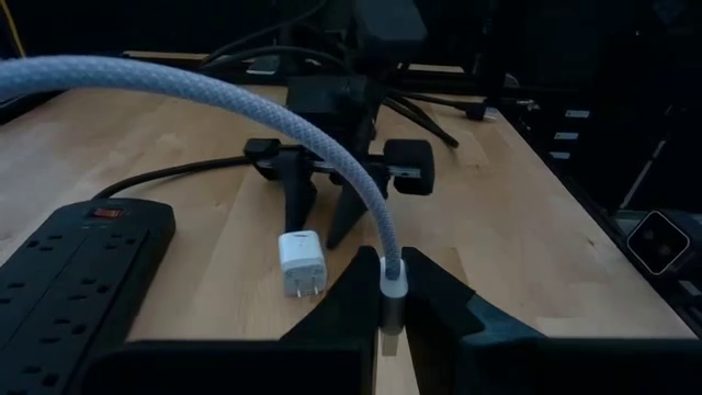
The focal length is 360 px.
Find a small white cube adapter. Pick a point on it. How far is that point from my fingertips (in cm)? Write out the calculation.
Where the fingertips would meet: pixel (386, 262), depth ≈ 11.0 cm
Small white cube adapter: pixel (303, 267), depth ≈ 25.8 cm
Ahead = object depth - fingertip depth = 25.8 - 11.0 = 14.8 cm
Right of the fingertips ≈ -4.6 cm
Down from the fingertips ≈ 2.9 cm
Distance = sqrt(ahead^2 + right^2 + down^2) = sqrt(14.8^2 + (-4.6)^2 + 2.9^2) = 15.8 cm
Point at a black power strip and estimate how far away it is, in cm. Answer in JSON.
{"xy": [77, 274], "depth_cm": 23.6}
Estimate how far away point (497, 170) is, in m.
0.446
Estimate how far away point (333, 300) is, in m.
0.071
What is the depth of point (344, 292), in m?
0.074
